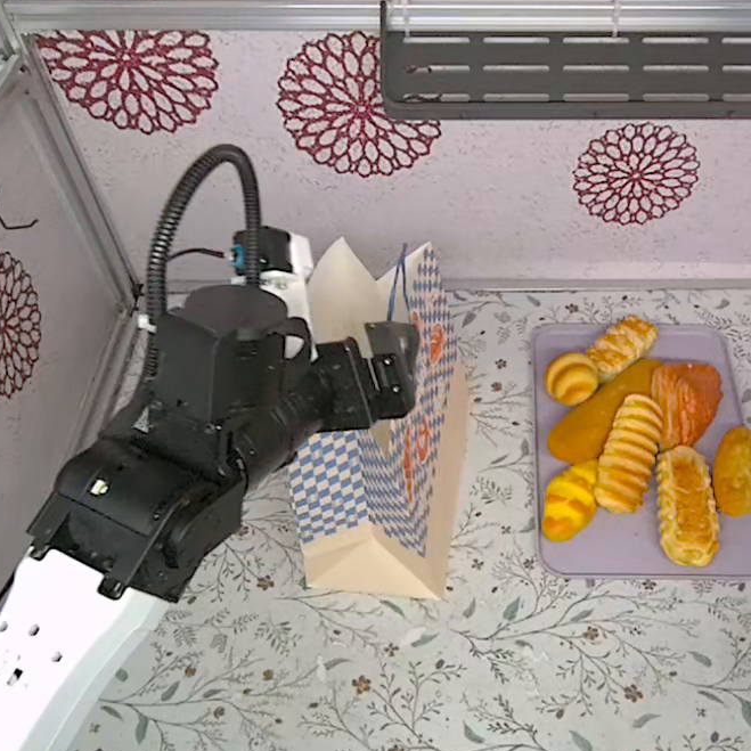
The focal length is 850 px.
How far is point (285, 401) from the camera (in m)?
0.538
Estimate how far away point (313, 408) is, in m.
0.561
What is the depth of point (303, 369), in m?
0.567
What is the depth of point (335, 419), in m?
0.589
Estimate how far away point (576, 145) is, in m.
1.124
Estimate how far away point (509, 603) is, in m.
0.933
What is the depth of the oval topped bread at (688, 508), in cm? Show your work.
Edges: (684, 446), (692, 569)
Real size ≈ 14.5 cm
Apparent size = √((692 - 684)² + (569 - 446)²) = 123 px
Distance = focal length × real size / apparent size = 850 × 14.5 / 123 = 100.2 cm
